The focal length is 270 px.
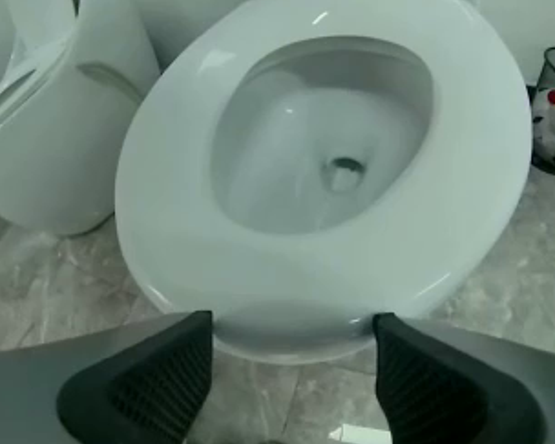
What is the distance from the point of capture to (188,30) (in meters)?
0.805

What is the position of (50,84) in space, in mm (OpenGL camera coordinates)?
(-471, 263, -431)

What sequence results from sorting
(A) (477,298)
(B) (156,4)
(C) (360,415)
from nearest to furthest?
1. (C) (360,415)
2. (A) (477,298)
3. (B) (156,4)

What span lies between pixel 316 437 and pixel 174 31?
3.968 ft

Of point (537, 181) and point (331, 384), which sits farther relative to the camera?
point (537, 181)

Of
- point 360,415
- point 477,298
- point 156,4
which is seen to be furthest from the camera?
point 156,4

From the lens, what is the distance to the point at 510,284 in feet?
1.511

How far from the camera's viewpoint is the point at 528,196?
0.529 metres

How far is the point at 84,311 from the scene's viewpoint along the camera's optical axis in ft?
1.966

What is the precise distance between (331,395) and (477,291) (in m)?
0.342

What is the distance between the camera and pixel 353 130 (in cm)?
45.7

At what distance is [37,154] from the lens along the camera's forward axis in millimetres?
482

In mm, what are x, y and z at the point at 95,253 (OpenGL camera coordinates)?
(-489, -94, -679)

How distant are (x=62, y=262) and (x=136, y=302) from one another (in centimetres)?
30.9

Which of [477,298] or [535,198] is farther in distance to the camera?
[535,198]

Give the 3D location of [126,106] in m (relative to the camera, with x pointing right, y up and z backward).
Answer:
(-0.388, 0.282, -0.615)

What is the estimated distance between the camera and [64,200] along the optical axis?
1.969 ft

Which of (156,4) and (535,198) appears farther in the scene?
(156,4)

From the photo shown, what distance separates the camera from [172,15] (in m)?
0.765

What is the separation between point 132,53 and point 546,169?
1.138m

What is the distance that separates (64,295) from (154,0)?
3.154 ft

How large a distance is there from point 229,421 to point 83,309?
0.436m

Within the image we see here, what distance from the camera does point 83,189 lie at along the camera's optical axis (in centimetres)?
61.9
